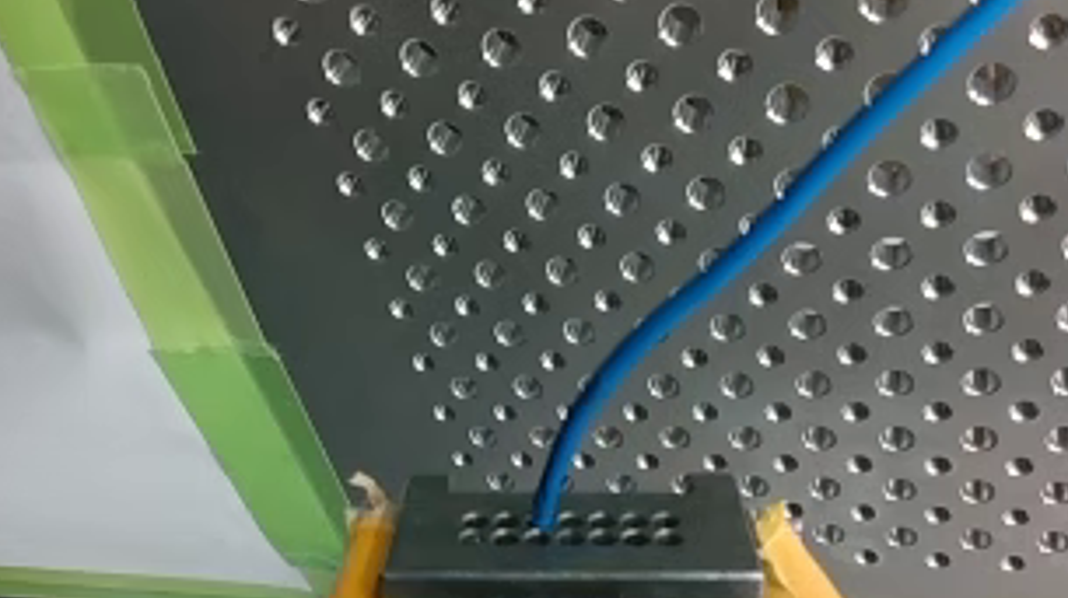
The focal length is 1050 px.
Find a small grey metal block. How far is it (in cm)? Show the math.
Position in the image: (625, 585)
Edges: (386, 566), (758, 566)
Size in pixels = 758 − 386 = 372 px
True size ≈ 3.8 cm
Distance = focal length × true size / size in pixels = 1050 × 3.8 / 372 = 10.7 cm
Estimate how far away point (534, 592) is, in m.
0.106
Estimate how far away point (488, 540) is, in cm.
11.1
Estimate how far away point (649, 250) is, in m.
0.266
